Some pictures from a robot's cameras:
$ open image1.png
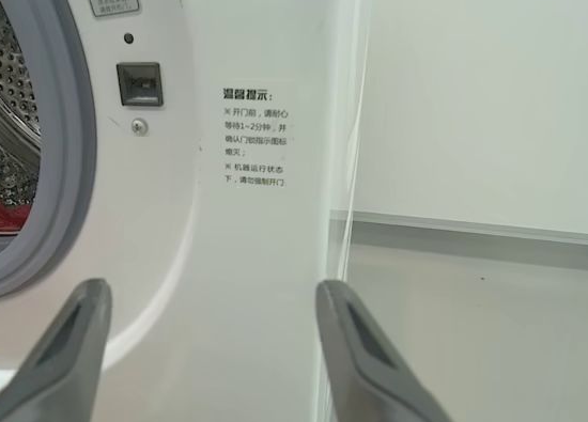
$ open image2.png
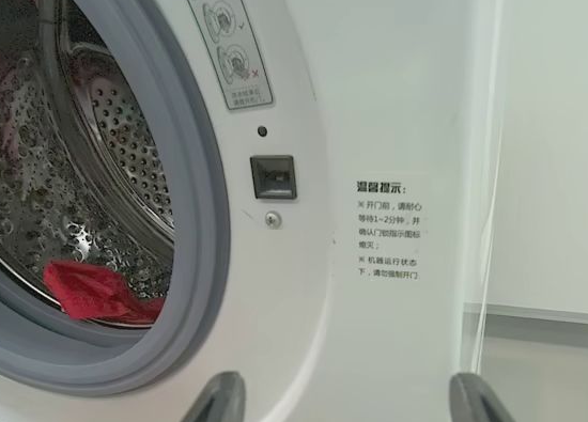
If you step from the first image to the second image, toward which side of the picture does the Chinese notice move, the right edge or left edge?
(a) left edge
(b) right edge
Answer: b
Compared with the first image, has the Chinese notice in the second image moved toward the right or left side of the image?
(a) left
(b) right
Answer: b
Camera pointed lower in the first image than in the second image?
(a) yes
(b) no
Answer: a
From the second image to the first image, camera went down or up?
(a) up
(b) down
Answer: b
